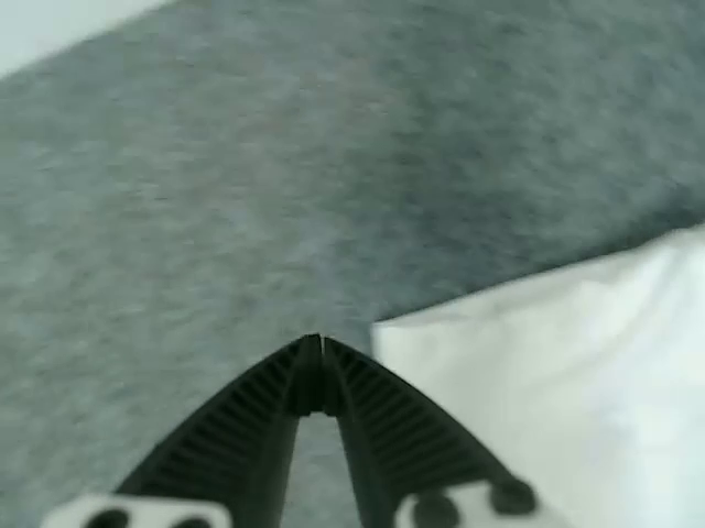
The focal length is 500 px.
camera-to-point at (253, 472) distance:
86 millimeters.
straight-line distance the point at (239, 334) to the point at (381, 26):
183 millimeters.
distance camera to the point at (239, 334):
256 millimeters.
